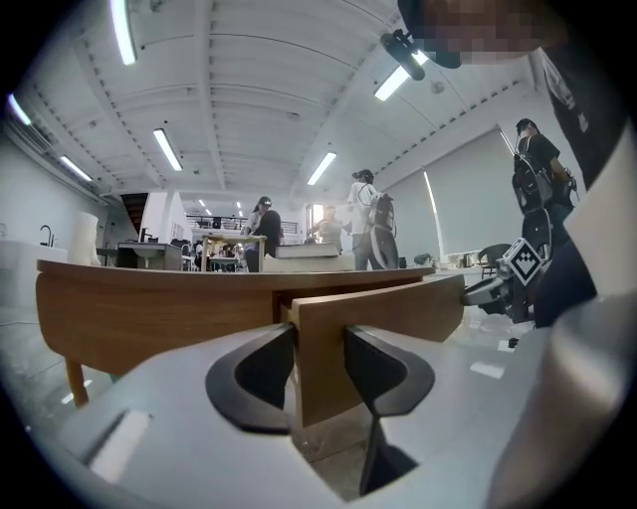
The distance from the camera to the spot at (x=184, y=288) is 0.111 metres.
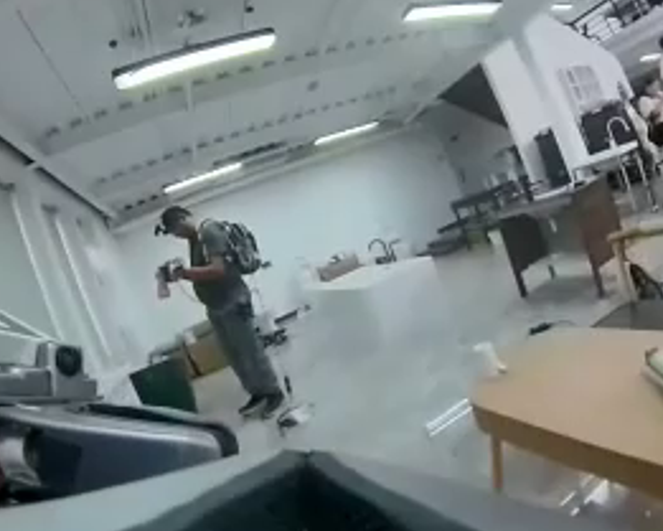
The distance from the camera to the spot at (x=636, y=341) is 0.961 metres.
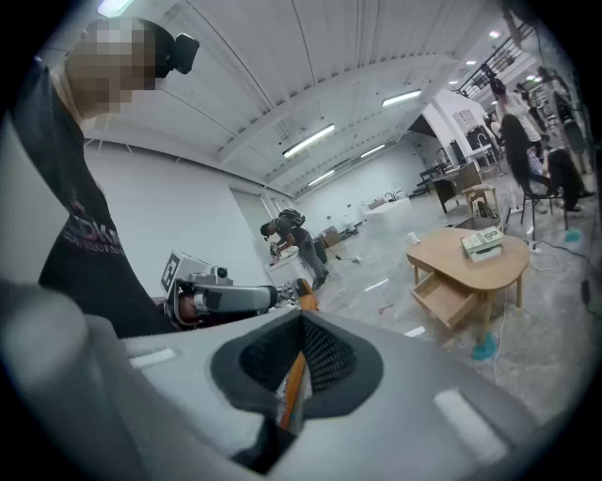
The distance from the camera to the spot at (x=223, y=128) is 1.581 metres.
